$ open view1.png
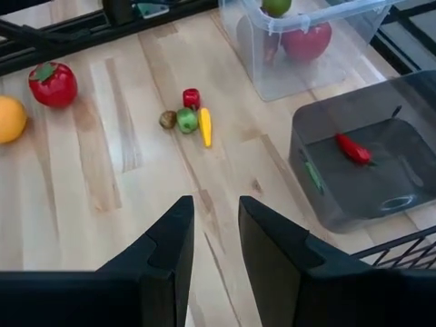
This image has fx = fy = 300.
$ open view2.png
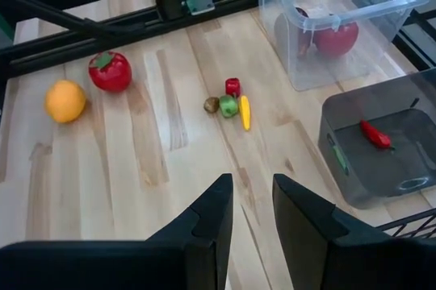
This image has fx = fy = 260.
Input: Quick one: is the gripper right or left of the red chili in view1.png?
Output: left
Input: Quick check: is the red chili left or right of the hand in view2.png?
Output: right
